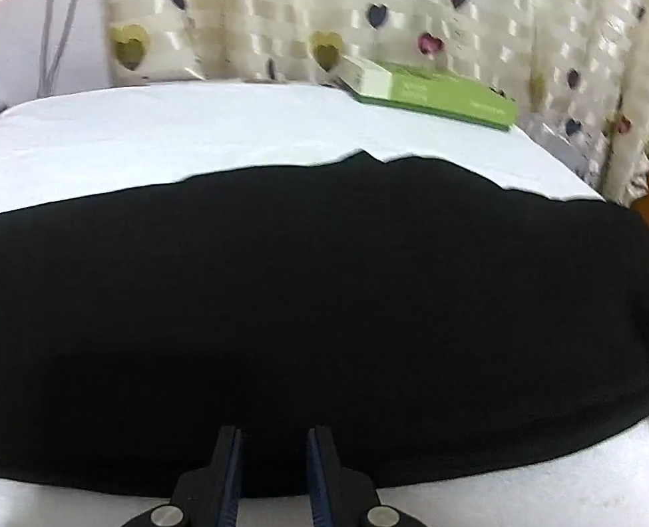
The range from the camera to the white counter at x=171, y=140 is 326 millimetres.
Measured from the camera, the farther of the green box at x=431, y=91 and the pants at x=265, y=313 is the green box.
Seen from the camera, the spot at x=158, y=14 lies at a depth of 455 millimetres.
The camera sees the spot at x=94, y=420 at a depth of 115 millimetres.
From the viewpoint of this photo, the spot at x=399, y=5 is 581 millimetres away.
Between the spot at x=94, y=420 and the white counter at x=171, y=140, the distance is 271 millimetres.
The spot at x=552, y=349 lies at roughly 172 millimetres from the camera.
